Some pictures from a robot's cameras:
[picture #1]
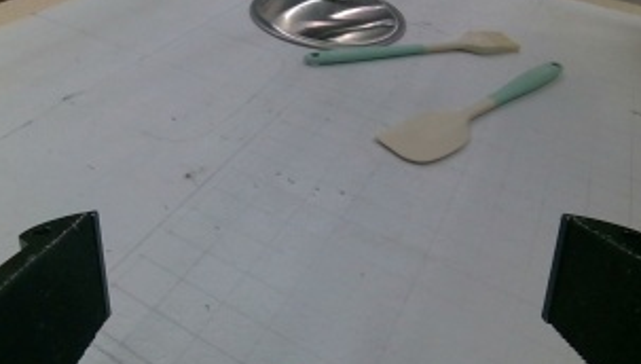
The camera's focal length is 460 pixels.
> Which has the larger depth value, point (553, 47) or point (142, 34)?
Point (553, 47) is the more distant one.
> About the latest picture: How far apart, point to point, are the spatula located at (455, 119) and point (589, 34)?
About 25.2 centimetres.
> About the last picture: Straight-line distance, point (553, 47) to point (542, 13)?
Estimated: 8.5 centimetres.
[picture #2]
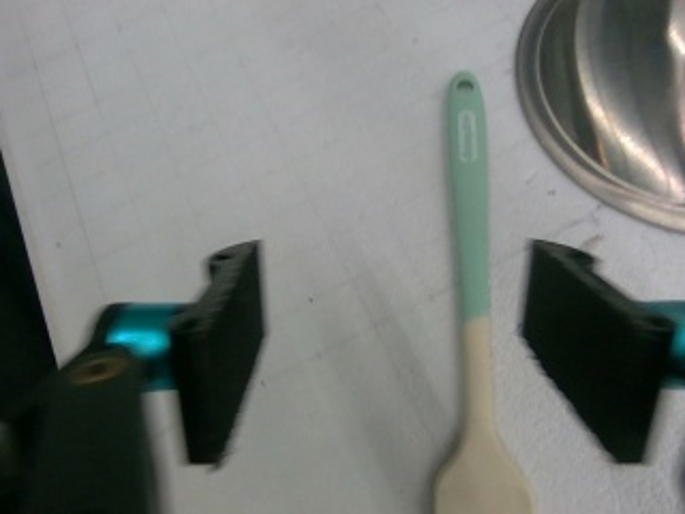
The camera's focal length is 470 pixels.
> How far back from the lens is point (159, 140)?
Roughly 21.5 centimetres.
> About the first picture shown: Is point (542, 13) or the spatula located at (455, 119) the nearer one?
The spatula located at (455, 119) is closer.
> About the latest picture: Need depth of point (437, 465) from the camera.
Roughly 16.1 centimetres from the viewpoint.
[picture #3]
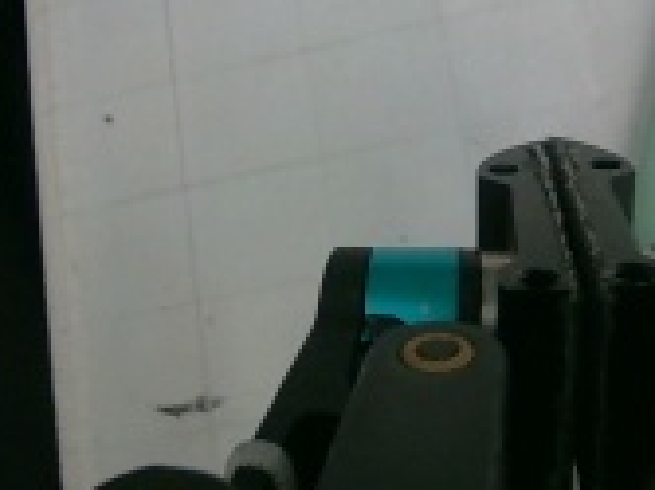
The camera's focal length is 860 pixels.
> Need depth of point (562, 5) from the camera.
Its depth is about 13.5 centimetres.
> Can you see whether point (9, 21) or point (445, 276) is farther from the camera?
Point (9, 21), it's more distant.
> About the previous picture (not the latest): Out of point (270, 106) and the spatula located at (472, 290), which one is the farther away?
Point (270, 106), it's more distant.
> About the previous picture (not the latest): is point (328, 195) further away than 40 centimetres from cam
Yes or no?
no
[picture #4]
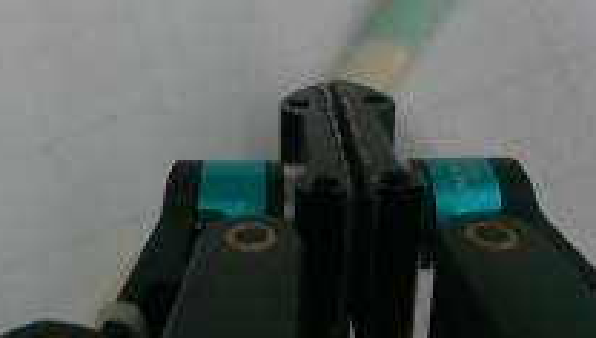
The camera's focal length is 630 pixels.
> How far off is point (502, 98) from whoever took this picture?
Estimated at 11.4 centimetres.
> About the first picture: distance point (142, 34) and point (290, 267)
I get 26.6 centimetres.
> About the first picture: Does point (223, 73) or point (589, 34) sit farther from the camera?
Point (589, 34) is farther.
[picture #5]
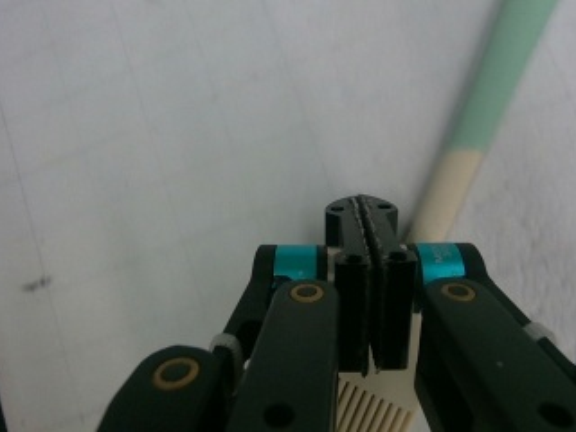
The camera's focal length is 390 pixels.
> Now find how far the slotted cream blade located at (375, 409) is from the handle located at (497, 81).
9.3 centimetres or so.
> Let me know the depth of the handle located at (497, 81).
Roughly 10.6 centimetres.
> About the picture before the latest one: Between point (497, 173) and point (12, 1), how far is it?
Roughly 10.0 centimetres.
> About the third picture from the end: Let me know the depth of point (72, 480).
I'd say 14.7 centimetres.
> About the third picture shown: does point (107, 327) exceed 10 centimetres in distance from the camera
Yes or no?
yes
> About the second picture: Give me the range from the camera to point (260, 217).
Around 19.7 centimetres.
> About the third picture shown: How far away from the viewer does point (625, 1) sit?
Looks like 13.2 centimetres.
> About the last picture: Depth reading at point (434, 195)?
Around 10.7 centimetres.
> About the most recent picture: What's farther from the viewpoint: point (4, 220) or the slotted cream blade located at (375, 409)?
Point (4, 220) is deeper.
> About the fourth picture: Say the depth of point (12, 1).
Point (12, 1) sits about 12.2 centimetres away.
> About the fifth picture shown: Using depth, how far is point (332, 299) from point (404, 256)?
My estimate is 1.7 centimetres.
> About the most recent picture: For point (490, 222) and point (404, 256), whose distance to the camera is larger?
Point (490, 222).
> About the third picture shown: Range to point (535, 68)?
13.5 centimetres.
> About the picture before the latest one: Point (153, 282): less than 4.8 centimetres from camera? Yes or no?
no
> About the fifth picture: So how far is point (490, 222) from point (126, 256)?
Roughly 10.8 centimetres in a straight line.
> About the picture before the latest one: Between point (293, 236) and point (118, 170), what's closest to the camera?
Pretty sure it's point (293, 236).
